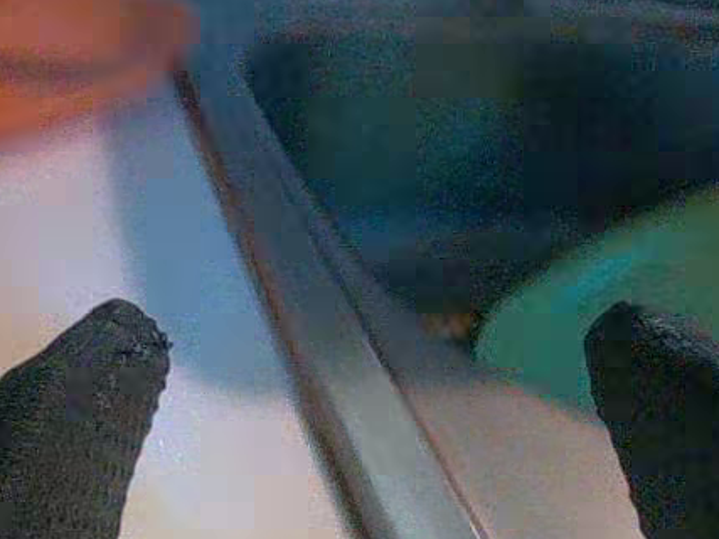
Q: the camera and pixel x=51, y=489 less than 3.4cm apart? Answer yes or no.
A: No
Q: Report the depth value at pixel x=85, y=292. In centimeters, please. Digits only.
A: 17.2
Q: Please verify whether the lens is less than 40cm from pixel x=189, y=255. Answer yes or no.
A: Yes
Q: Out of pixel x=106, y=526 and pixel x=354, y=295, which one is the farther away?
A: pixel x=354, y=295
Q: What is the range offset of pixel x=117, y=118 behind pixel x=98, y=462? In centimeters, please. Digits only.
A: 17.1
